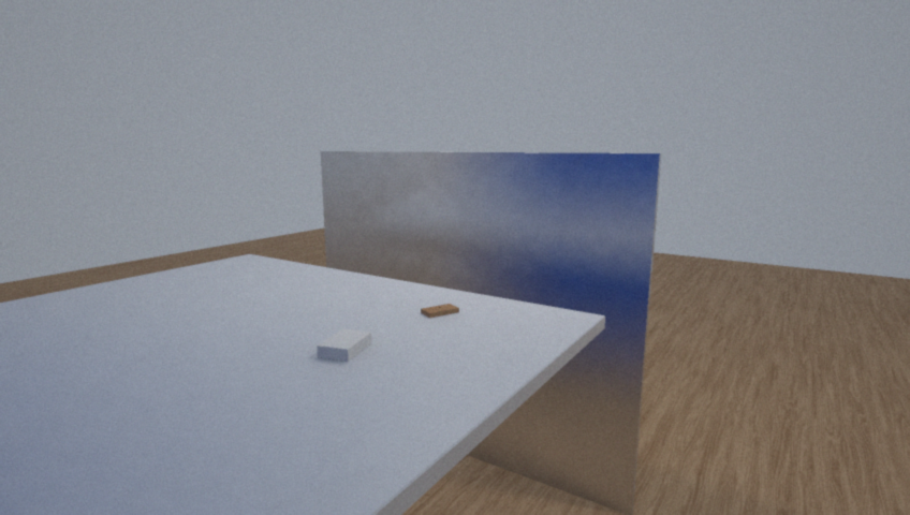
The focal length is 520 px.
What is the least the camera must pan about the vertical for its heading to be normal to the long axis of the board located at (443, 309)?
31 degrees.
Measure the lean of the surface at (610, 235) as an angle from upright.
0 degrees.
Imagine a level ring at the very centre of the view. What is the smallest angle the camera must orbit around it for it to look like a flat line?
12 degrees.
